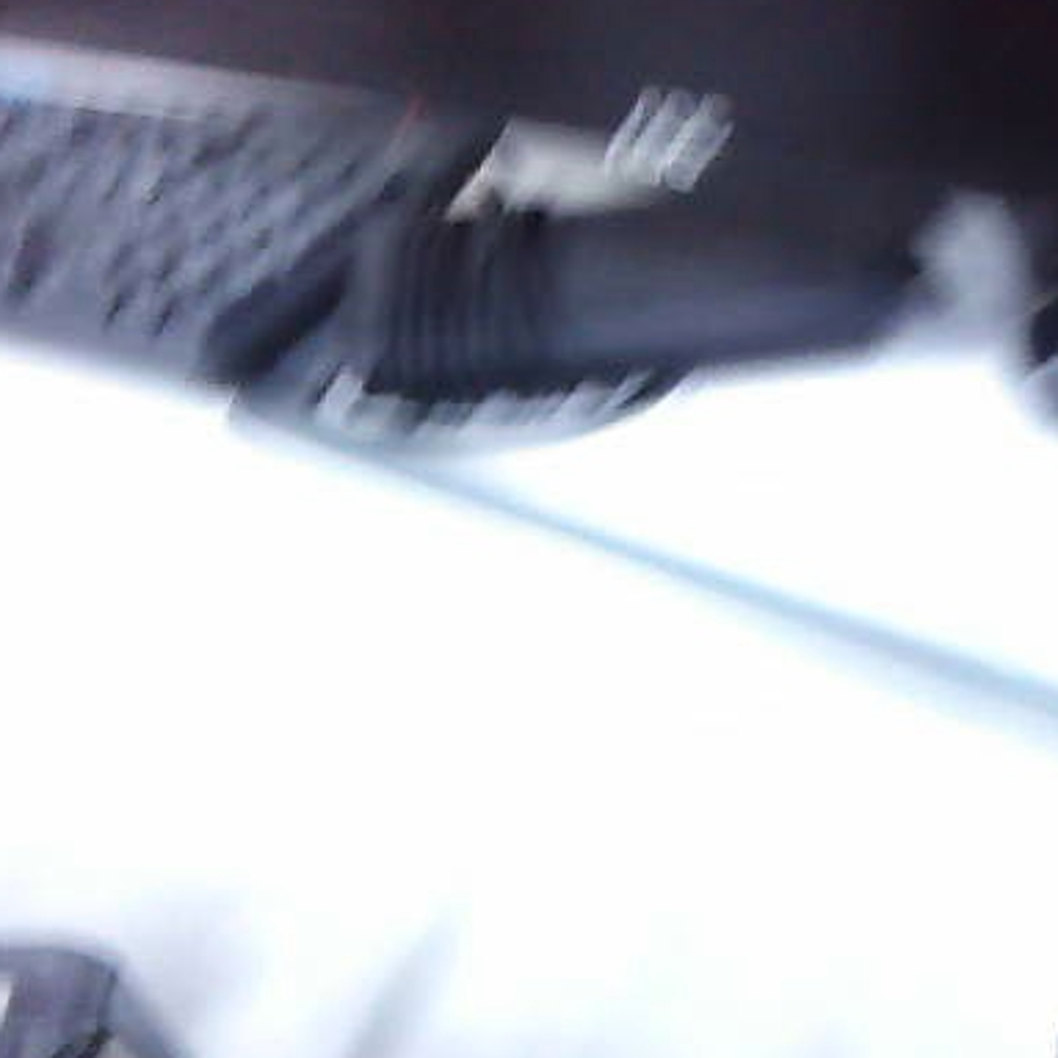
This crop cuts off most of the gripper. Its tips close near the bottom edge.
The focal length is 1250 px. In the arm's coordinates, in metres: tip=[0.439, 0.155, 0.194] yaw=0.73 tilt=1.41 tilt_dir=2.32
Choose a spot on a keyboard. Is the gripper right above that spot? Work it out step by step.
Keyboard: at (169, 238)
Spot straight below the gripper: below the picture
Offset right in the picture ≈ -0.168 m
Offset up in the picture ≈ 0.297 m
Picture right, in the arm's axes = (cos(yaw), sin(yaw)) = (cos(0.73), sin(0.73)) = (0.745, 0.667)
Picture up, in the arm's axes = (-sin(yaw), cos(yaw)) = (-0.667, 0.745)
Move = offset right × picture right + offset up × picture up = -0.168 × (0.745, 0.667) + 0.297 × (-0.667, 0.745) = (-0.323, 0.109) m
Target = tip + move = (0.439, 0.155) + (-0.323, 0.109) = (0.116, 0.264) m
Length of the move = √((-0.323)² + 0.109²) = 0.341 m
Lined up (within 0.02 m)? 0.341 ≥ 0.02, so no
